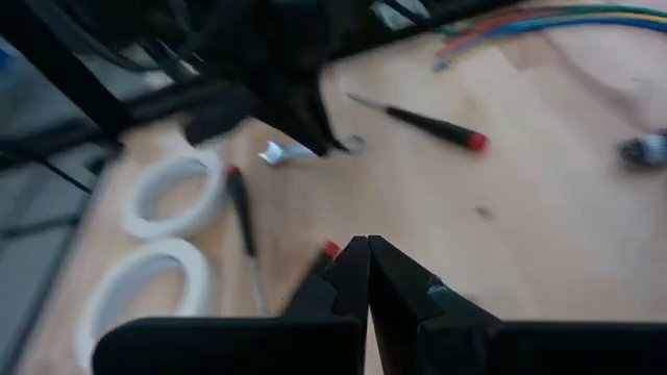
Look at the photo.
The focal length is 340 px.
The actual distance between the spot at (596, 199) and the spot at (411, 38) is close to 288 mm.
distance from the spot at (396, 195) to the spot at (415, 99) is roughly 124 mm
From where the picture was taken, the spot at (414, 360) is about 61 mm away.
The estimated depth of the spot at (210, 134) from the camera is 214 mm.
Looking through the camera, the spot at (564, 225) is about 231 mm away.
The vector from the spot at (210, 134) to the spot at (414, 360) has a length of 191 mm.
